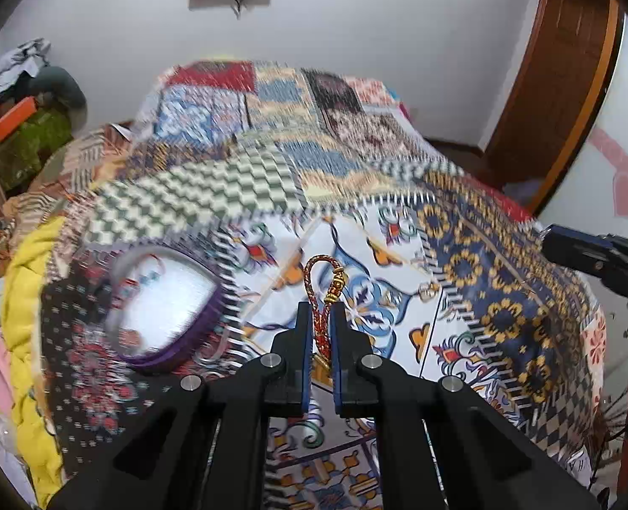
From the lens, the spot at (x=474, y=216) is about 25.6 cm away.
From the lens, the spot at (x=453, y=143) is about 180.7 cm away.
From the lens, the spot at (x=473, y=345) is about 18.5 cm away.
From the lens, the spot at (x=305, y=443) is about 13.7 cm away.
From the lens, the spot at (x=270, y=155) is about 30.9 cm away.
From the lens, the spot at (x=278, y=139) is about 37.9 cm away.
